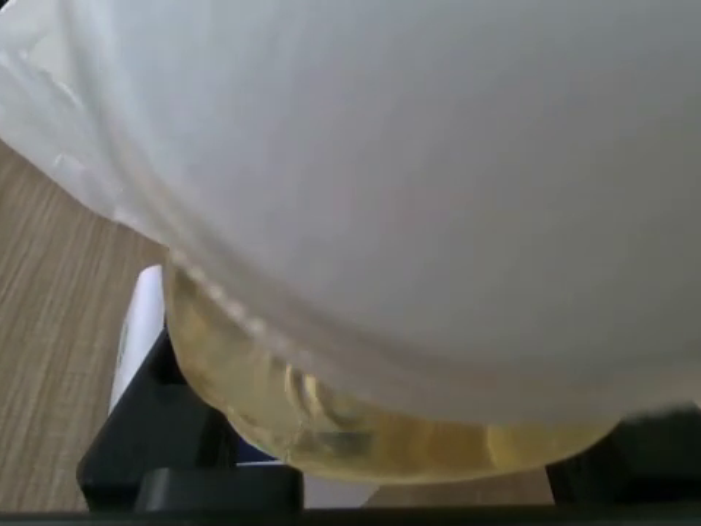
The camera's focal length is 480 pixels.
Q: Who is nearer to the camera, the point at column 162, row 414 or the point at column 146, row 238?
A: the point at column 162, row 414
Q: Range to the point at column 165, row 412 in cm? Round it.
A: 7 centimeters
Q: In this photo, does the point at column 5, row 238 lie less than 10 centimeters from the point the shot was taken from?
A: no
Q: Range to the point at column 13, row 272 in cm? Round it.
A: 21 centimeters
Q: What's the spatial distance between the point at column 13, row 272 and the point at column 165, row 412 in cm? Round it.
A: 19 centimeters
